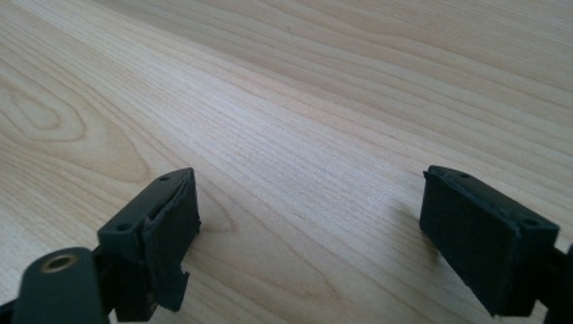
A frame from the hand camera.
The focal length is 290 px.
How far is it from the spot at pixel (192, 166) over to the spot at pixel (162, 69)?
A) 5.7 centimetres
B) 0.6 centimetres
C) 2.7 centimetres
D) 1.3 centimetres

A

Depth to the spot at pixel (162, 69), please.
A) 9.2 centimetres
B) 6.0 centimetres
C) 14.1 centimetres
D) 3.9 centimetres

C

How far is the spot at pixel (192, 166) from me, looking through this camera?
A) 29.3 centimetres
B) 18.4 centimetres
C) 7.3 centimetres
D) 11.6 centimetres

D

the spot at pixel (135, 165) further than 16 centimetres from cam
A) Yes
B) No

B

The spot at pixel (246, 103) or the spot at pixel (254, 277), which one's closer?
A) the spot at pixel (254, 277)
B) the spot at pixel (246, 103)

A

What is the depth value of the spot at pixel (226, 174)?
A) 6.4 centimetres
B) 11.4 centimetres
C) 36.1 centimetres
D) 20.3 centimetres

B

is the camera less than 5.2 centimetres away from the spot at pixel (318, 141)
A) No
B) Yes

A

